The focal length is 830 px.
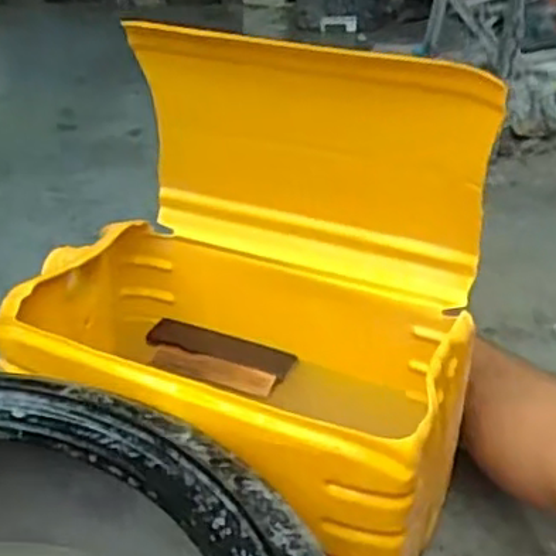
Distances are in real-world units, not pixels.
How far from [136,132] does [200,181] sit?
935 mm

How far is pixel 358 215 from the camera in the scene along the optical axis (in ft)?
2.593

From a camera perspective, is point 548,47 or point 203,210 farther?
point 548,47

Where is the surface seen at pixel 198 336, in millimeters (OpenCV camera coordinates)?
(-86, 63, 885)

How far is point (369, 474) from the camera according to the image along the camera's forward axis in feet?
1.961

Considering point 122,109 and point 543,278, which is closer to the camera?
point 543,278

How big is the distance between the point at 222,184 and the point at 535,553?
0.470m

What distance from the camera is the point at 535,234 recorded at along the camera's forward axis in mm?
1364

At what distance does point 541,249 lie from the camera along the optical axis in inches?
52.18

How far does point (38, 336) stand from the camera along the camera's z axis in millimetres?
690

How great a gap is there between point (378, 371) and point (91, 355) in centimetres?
31.2

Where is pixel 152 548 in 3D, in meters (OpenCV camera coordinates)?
(-0.111, 0.238, 0.711)

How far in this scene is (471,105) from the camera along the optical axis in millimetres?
671

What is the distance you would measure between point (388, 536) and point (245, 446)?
0.420 feet

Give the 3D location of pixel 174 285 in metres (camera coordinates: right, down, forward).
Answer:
(-0.113, 0.008, 0.899)

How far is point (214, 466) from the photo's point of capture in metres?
0.565

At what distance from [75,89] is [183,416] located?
142.4cm

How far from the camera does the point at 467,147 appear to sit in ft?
2.296

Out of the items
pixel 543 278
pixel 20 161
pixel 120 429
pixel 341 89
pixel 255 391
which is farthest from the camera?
pixel 20 161

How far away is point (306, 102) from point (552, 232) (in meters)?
0.763

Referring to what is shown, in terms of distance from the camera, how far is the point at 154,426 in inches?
23.33

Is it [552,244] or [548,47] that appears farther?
[548,47]

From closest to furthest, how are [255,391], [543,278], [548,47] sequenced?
1. [255,391]
2. [543,278]
3. [548,47]
